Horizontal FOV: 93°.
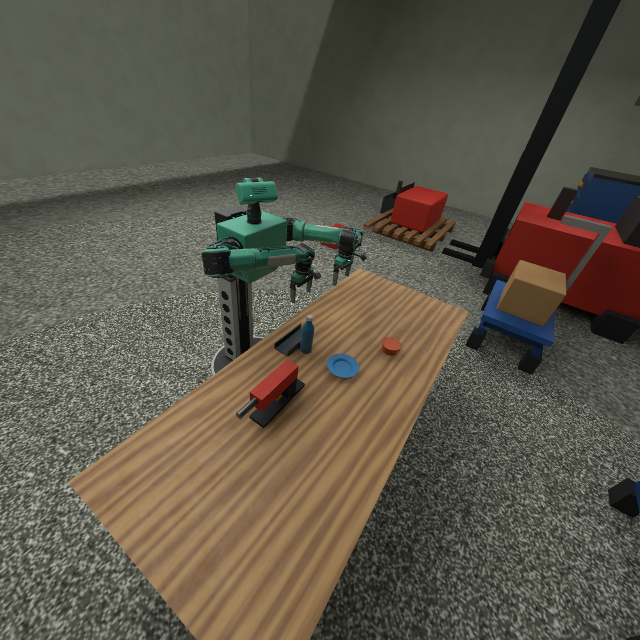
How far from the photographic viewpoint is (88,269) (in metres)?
3.454

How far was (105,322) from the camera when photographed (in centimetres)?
279.8

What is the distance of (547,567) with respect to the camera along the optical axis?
5.433ft

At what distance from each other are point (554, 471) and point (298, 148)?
362.63 inches

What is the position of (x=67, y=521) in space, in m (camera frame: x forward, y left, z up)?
(1.584, 1.318, -1.052)

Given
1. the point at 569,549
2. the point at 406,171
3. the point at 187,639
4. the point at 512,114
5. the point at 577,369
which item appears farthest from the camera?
the point at 406,171

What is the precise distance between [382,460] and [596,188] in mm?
5207

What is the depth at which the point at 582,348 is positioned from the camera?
3.292 meters

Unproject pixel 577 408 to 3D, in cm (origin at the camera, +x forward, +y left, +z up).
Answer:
(259.7, -220.3, -75.7)

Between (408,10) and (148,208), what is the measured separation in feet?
20.935

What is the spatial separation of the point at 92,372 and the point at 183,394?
2.466 ft

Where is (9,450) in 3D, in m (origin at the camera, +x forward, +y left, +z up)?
(1.829, 1.871, -0.786)

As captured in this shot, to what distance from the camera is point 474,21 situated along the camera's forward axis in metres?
5.594

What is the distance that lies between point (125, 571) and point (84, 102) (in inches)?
309.61

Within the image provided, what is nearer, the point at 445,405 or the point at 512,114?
the point at 445,405

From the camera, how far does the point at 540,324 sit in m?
2.825

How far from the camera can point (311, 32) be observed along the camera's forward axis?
7.172m

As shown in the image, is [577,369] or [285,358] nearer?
[285,358]

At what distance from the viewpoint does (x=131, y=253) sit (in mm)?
3845

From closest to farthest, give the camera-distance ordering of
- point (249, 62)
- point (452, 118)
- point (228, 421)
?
point (228, 421)
point (452, 118)
point (249, 62)

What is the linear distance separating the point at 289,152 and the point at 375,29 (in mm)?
3477

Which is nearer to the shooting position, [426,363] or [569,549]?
[426,363]

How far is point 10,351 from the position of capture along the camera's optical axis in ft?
7.926
